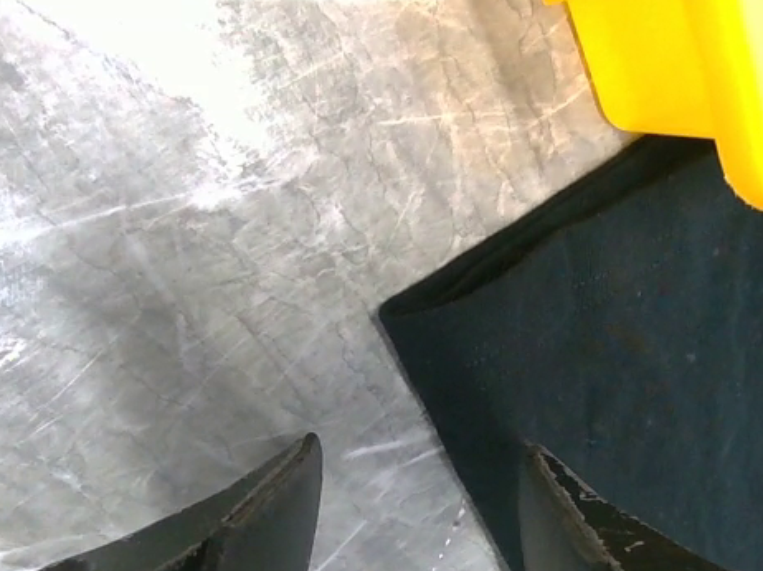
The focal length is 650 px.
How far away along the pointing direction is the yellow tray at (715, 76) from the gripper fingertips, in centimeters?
2.1 centimeters.
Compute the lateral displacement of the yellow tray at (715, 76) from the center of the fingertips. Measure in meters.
0.049 meters to the right.
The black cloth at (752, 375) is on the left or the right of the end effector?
Right.
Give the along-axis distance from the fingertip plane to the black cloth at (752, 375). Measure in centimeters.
5.1 centimeters.
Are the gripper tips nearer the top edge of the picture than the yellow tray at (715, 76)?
No.
